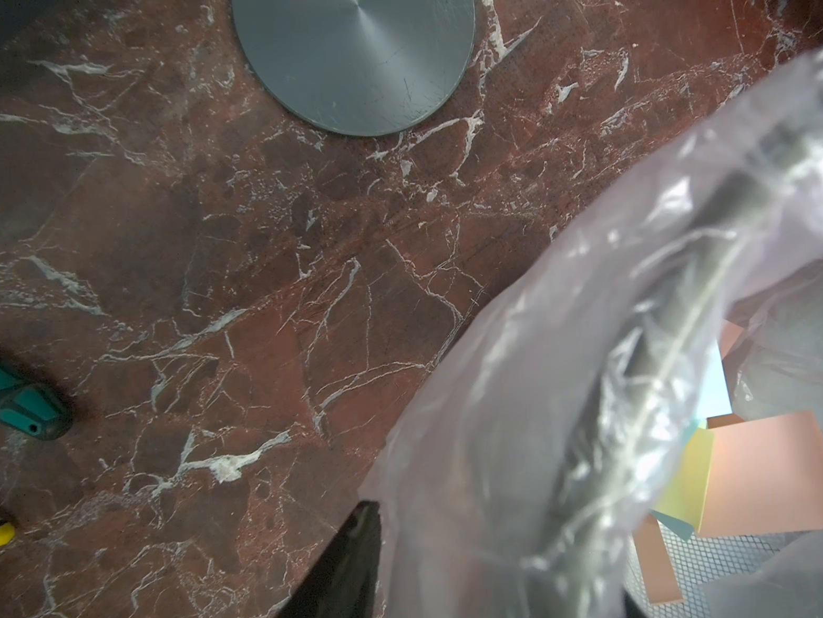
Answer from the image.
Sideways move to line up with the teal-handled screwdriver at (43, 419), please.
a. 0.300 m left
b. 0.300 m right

a

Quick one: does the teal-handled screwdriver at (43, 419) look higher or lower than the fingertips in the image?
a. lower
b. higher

b

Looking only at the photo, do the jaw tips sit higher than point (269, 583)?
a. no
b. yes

b

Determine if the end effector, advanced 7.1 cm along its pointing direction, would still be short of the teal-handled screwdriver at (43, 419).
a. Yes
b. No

a

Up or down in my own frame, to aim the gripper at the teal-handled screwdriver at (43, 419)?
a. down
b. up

a

